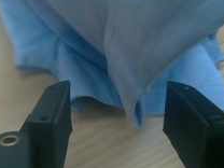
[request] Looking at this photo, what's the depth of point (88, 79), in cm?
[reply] 17 centimeters.
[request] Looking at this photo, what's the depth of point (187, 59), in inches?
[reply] 8 inches.
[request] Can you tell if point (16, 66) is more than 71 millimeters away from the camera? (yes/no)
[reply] Yes.
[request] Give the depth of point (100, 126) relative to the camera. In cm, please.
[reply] 16 centimeters.
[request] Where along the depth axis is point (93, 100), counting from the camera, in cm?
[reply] 17 centimeters.
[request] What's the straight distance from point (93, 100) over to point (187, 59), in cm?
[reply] 9 centimeters.
